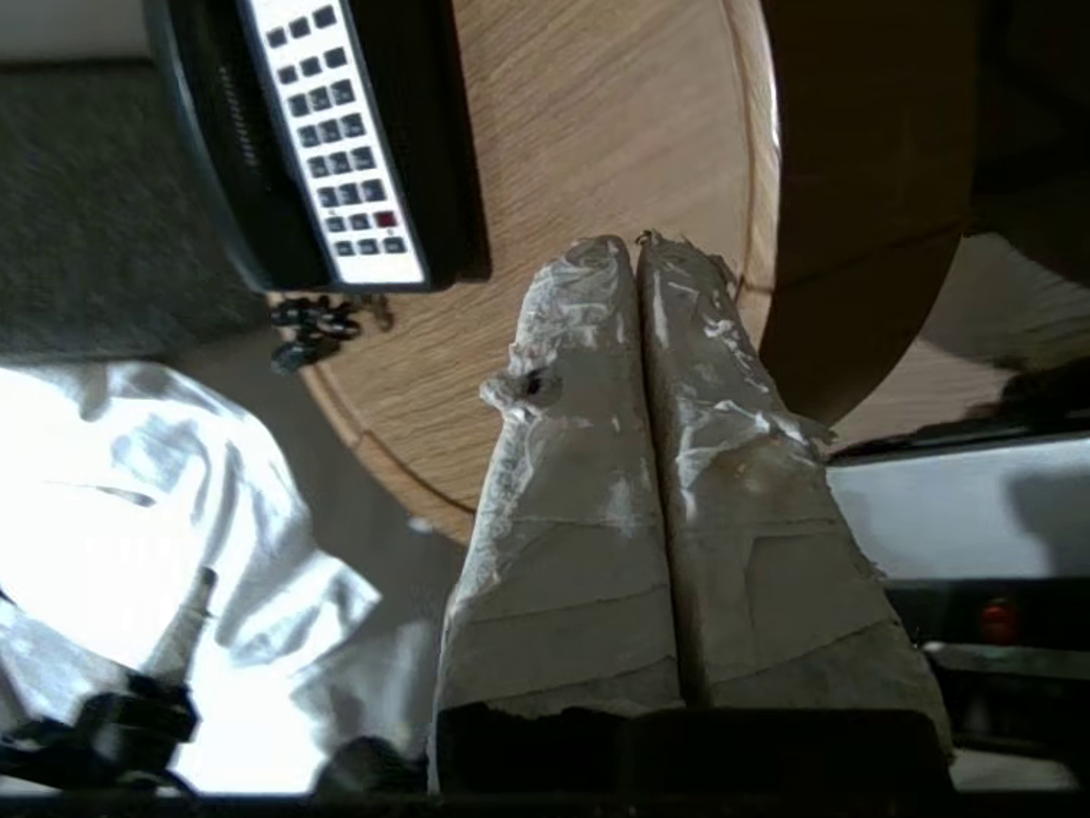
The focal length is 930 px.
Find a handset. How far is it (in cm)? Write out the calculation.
Pixel: (202, 90)
Edges: (174, 109), (262, 82)
Span in the image = √((262 − 174)² + (109 − 82)²) = 92 px
Physical span ≈ 4.5 cm
Distance = focal length × physical span ÷ span in the image = 930 × 4.5 ÷ 92 = 45.5 cm
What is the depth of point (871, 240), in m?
0.36
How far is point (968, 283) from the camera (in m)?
0.90
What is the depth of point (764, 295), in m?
0.32
